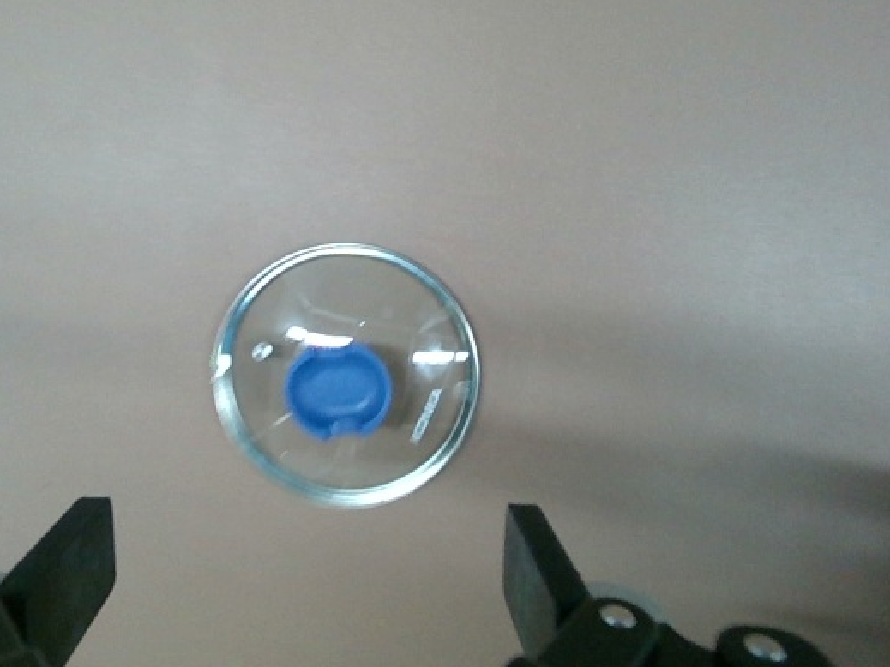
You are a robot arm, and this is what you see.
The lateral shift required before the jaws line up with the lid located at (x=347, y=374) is 0.3 inches right.
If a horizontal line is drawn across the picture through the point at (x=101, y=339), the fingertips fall below it.
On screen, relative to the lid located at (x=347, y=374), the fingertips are lower.
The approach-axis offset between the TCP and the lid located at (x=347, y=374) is 8.8 inches.
